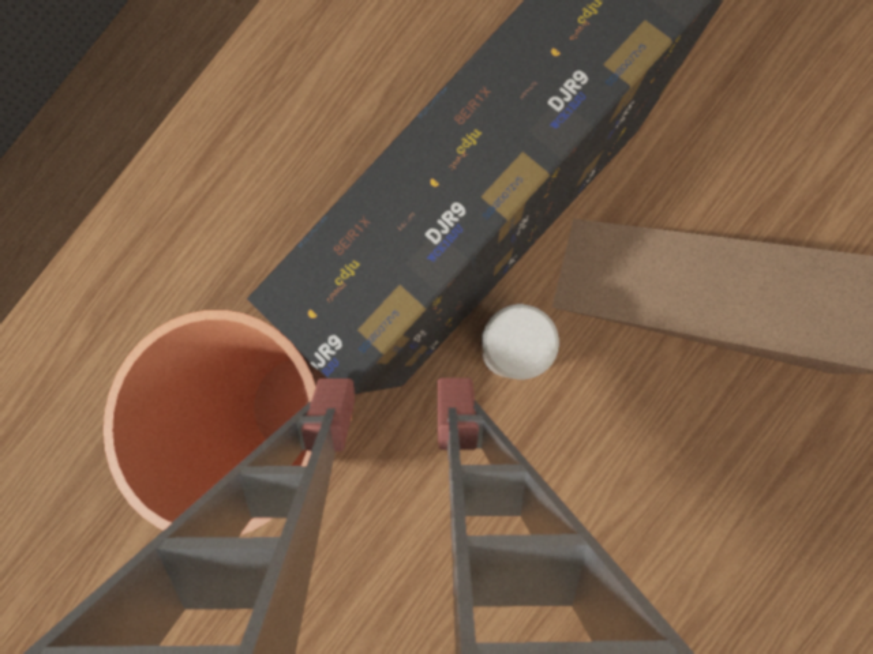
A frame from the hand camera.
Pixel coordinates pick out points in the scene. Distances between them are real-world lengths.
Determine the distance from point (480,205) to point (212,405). 14.5 centimetres.
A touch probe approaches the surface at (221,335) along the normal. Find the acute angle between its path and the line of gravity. 82 degrees.
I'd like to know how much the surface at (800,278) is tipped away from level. 15 degrees.
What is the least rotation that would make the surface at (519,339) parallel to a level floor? 0 degrees.
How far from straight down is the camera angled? 8 degrees.
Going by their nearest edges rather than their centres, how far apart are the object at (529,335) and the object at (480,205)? 1.3 centimetres.
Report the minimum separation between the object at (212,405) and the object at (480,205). 0.4 centimetres.
